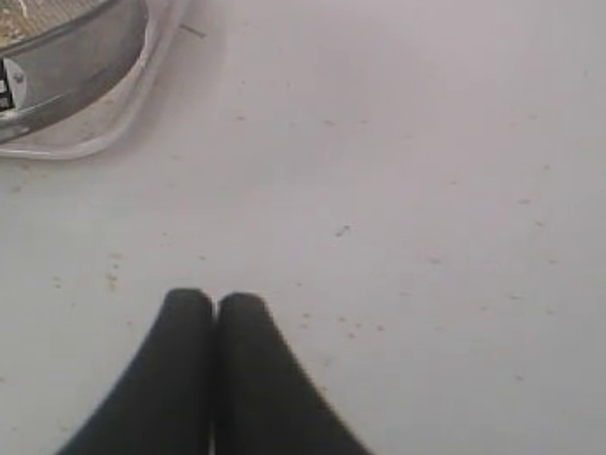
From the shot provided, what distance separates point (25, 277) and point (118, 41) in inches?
5.22

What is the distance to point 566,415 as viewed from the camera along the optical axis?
0.293 metres

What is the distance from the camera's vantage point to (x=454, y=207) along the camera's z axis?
0.364 m

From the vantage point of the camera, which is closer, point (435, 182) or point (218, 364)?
point (218, 364)

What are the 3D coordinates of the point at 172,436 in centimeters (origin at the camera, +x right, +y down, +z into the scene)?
(-1.2, 1.9, 8.2)

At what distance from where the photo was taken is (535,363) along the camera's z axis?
308 millimetres

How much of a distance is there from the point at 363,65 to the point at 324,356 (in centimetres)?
18.6

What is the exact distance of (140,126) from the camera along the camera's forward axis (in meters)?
0.411

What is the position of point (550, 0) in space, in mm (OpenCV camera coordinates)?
(136, -125, 482)

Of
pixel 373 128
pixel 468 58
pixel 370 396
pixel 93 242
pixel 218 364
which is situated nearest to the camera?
pixel 218 364

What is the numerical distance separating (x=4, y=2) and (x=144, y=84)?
12.9 centimetres

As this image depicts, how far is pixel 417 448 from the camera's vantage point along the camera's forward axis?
0.285 m

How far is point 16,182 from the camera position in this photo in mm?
384

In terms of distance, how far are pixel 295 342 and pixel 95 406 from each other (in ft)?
0.238

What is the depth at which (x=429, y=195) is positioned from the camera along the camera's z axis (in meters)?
0.370

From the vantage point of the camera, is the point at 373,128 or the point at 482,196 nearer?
the point at 482,196

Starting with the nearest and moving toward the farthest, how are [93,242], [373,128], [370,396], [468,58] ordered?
[370,396] → [93,242] → [373,128] → [468,58]

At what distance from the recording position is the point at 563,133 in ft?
1.303

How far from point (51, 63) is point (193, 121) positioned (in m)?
0.075

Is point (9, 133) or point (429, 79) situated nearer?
point (9, 133)

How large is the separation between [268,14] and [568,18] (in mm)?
161

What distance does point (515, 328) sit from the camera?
0.318m

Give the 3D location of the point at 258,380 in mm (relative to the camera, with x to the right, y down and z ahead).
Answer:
(-5, 16, 94)
